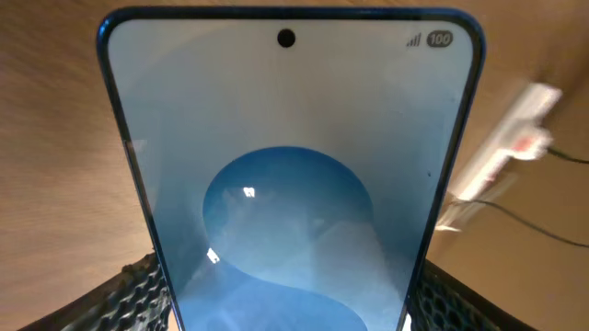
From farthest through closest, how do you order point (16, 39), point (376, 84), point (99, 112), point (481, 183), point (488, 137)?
point (481, 183) > point (488, 137) > point (99, 112) > point (16, 39) > point (376, 84)

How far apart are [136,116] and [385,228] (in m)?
0.065

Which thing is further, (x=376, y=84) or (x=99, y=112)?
(x=99, y=112)

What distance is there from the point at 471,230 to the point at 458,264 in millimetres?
110

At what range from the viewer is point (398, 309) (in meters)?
0.090

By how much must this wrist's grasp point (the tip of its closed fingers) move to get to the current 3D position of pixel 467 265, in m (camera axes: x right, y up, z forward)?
(0.499, -0.252, 0.758)

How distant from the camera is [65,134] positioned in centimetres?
10.9

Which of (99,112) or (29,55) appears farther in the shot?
(99,112)

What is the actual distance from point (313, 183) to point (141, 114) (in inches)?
1.65

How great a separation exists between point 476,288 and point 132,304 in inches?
38.85

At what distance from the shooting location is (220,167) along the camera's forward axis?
71 millimetres

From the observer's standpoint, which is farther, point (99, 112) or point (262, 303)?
point (99, 112)

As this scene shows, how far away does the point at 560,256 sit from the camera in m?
0.706

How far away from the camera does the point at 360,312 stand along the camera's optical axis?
9.1 centimetres

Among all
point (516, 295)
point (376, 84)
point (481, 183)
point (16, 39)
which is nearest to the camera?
point (376, 84)

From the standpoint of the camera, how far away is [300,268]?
8.4 centimetres

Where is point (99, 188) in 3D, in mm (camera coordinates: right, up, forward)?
(-85, -10, 129)

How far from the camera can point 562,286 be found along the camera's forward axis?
70.2 centimetres

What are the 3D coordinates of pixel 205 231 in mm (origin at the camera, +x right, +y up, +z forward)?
(-24, -17, 79)

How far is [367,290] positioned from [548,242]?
34.94 inches

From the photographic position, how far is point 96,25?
0.315ft

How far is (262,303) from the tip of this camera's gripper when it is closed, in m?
0.013

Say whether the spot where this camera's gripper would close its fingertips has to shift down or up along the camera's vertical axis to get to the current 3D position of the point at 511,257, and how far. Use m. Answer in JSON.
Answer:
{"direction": "down", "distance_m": 0.208}

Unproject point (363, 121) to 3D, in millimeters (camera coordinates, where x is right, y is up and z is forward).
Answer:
(15, 10, 65)

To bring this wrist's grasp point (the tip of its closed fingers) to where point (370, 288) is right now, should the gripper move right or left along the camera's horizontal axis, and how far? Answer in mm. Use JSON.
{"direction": "right", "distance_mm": 23}

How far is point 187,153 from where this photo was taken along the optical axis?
6.9cm

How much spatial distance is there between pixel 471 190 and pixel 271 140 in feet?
1.754
